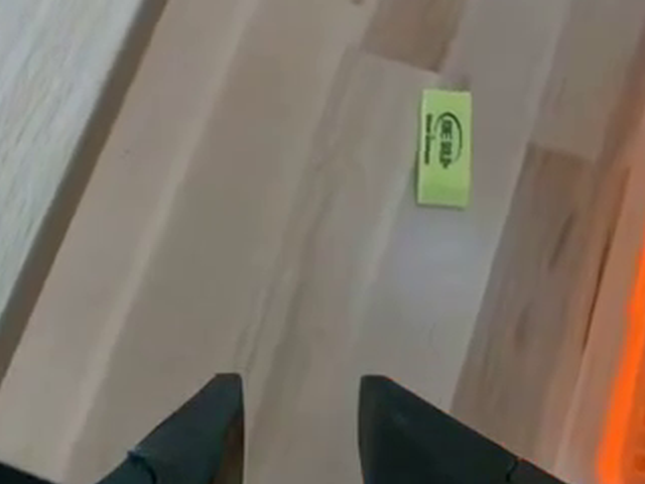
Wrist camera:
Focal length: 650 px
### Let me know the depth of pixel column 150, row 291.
26.5 cm.

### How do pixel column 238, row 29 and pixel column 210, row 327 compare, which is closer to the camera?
Pixel column 210, row 327.

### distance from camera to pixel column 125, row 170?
28.1 cm.

